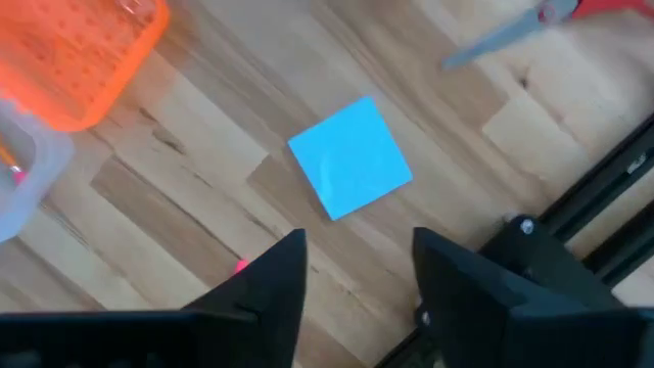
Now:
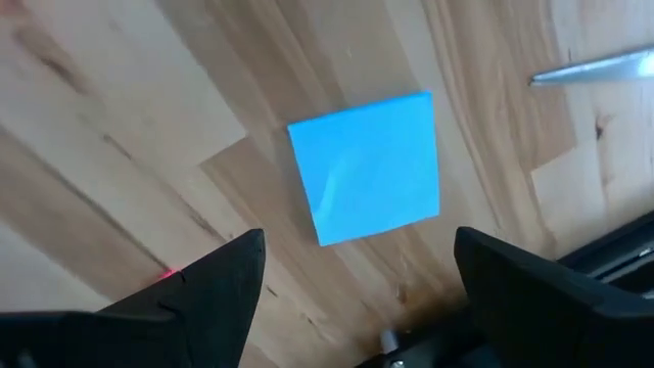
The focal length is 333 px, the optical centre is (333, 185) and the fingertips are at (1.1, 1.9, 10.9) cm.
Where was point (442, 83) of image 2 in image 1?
[376, 86]
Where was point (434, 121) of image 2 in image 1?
[380, 113]
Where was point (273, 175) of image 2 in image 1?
[289, 177]
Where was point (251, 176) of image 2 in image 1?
[277, 181]
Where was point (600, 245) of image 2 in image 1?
[591, 174]
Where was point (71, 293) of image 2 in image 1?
[190, 286]
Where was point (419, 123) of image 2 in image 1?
[369, 116]
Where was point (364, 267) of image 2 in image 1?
[371, 233]
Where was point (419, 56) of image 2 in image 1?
[353, 76]
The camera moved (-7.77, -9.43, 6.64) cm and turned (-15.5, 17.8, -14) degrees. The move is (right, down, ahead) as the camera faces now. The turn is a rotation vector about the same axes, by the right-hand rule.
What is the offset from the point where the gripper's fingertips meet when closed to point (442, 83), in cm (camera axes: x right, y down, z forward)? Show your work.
Match in image 1: (376, 86)
Lens distortion: small
Corrected for the turn = (376, 86) rotated by (15.5, -17.8, 14) degrees = (309, -20)
Shift in x = 309 - 442 = -133 px
Pixels from centre = 309 - 333 = -24 px
Depth = (focal length * move right - pixels from centre * move ahead) / shift = (333 * (-7.77) - (-24) * 6.64) / (-133) = (-2587.41 - (-159.36)) / (-133) = -2428.05 / (-133) = 18.3 cm
Right of the camera = (x - centre x) * depth / focal length = (442 - 333) * 18.3 / 333 = 6.0 cm
Down from the camera = (y - centre y) * depth / focal length = (83 - 185) * 18.3 / 333 = -5.6 cm
From the fingertips = (right, down, depth) - fingertips = (6.0, -5.6, 18.3) - (1.1, 1.9, 10.9) = (4.9, -7.5, 7.4) cm
Is that point where the fingertips would close? no
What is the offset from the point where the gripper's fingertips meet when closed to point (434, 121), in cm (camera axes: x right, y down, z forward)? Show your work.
Match in image 1: (380, 113)
Lens distortion: small
Corrected for the turn = (380, 113) rotated by (15.5, -17.8, 14) degrees = (305, 13)
Shift in x = 305 - 434 = -129 px
Pixels from centre = 305 - 333 = -28 px
Depth = (focal length * move right - pixels from centre * move ahead) / shift = (333 * (-7.77) - (-28) * 6.64) / (-129) = (-2587.41 - (-185.92)) / (-129) = -2401.49 / (-129) = 18.6 cm
Right of the camera = (x - centre x) * depth / focal length = (434 - 333) * 18.6 / 333 = 5.6 cm
Down from the camera = (y - centre y) * depth / focal length = (121 - 185) * 18.6 / 333 = -3.6 cm
From the fingertips = (right, down, depth) - fingertips = (5.6, -3.6, 18.6) - (1.1, 1.9, 10.9) = (4.5, -5.5, 7.7) cm
Is that point where the fingertips would close? no
